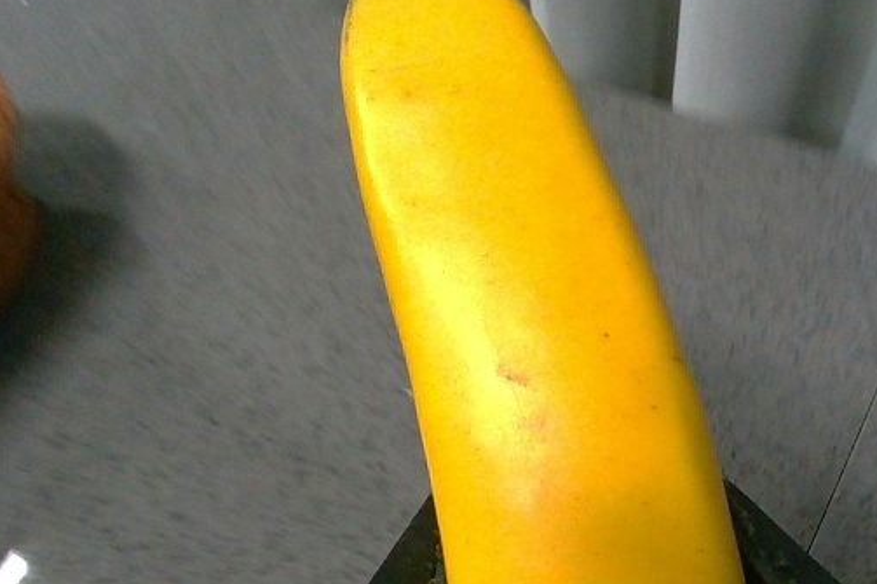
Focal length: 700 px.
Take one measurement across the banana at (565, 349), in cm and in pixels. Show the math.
Physical size ≈ 3.1 cm
Edge pixels: (411, 378), (673, 330)
Size in the image = √((673 - 411)² + (378 - 330)²) = 266 px
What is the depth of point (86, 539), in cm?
26.8
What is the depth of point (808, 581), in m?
0.075
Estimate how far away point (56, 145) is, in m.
0.425
